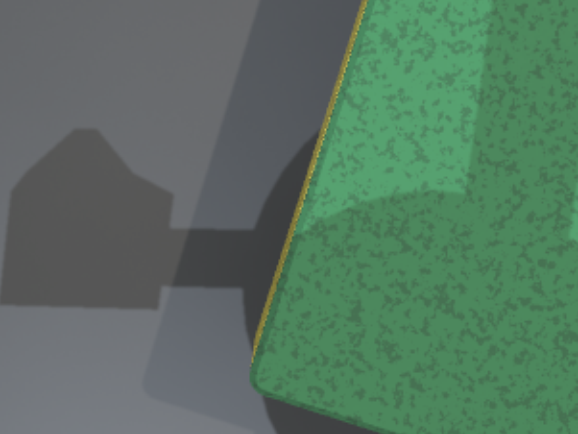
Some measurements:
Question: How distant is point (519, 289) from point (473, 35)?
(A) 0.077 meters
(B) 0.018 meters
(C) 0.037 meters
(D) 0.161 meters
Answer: C

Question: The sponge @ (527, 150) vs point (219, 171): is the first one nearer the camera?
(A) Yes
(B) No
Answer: A

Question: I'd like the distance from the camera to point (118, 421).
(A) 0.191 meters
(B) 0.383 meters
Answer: A

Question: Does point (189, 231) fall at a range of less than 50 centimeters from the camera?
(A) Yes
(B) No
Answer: A

